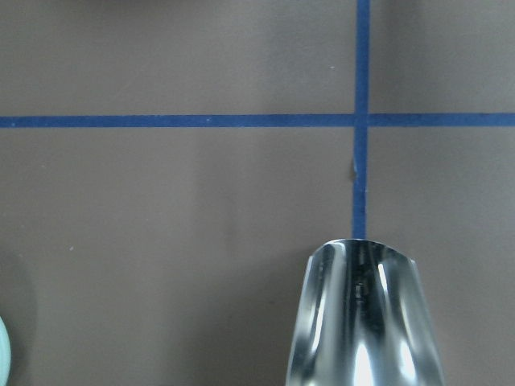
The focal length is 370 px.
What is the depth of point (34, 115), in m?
0.32
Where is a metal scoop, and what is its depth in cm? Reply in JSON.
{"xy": [364, 333], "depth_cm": 24.7}
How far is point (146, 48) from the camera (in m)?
0.31
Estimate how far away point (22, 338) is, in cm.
29.7
